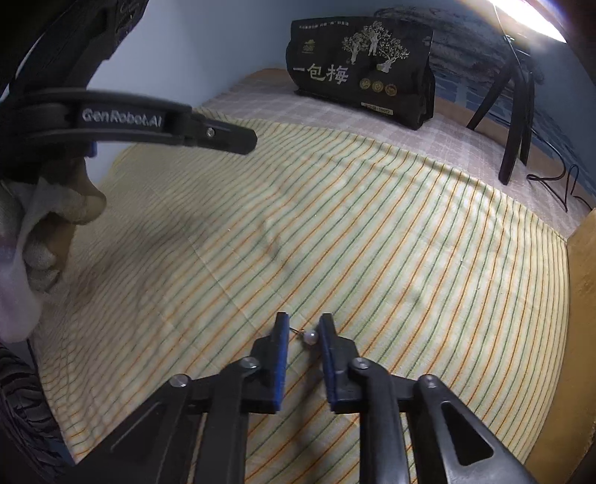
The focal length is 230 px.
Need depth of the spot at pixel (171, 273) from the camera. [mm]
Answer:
158 mm.
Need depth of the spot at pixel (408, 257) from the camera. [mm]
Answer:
139 mm.
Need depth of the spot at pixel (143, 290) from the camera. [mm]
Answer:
154 mm.
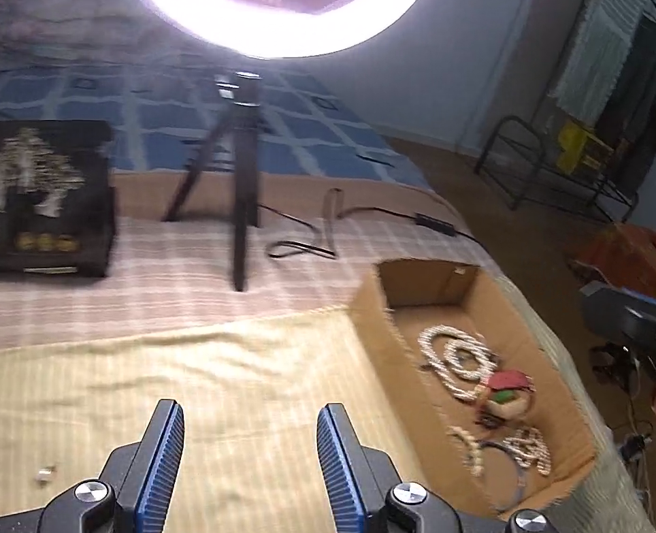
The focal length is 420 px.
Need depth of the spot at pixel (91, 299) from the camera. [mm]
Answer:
326 mm.
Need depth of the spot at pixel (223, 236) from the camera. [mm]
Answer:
455 mm.
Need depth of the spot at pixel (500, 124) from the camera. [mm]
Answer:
1852 mm.
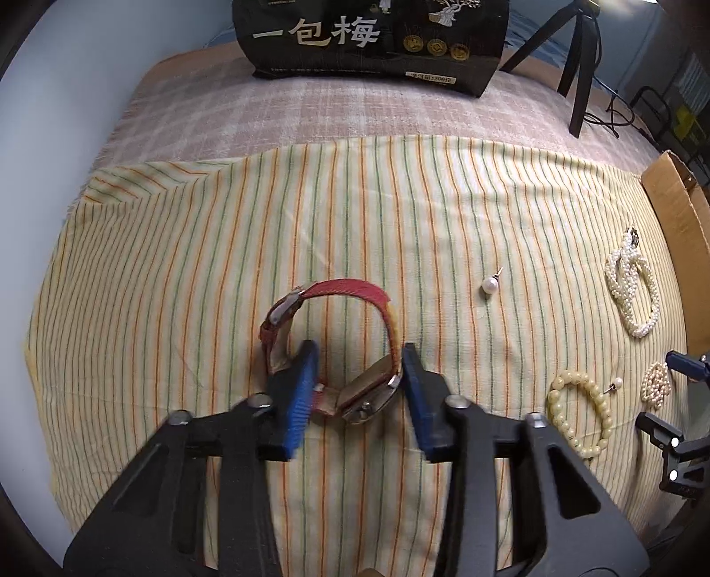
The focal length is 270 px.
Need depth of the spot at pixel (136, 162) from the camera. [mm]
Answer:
168 mm.
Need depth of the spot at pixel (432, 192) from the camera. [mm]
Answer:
151 mm.
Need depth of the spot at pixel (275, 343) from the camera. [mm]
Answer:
109 mm.
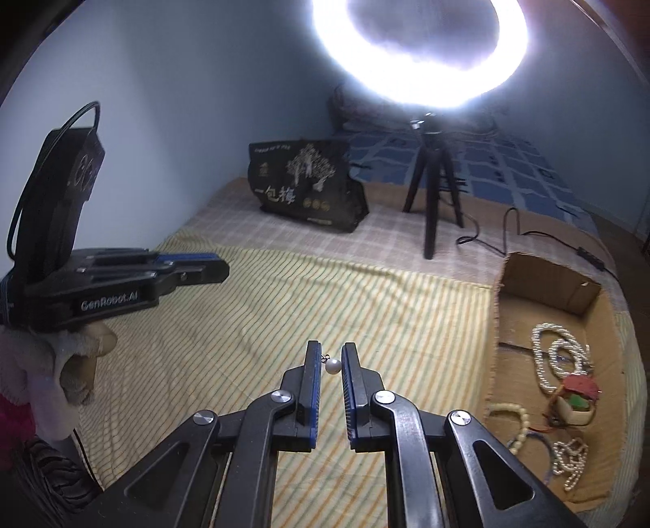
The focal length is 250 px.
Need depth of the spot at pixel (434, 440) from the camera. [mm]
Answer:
63 mm.
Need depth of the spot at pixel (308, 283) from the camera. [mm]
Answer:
331 mm.
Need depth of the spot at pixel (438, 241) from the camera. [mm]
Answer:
359 mm.
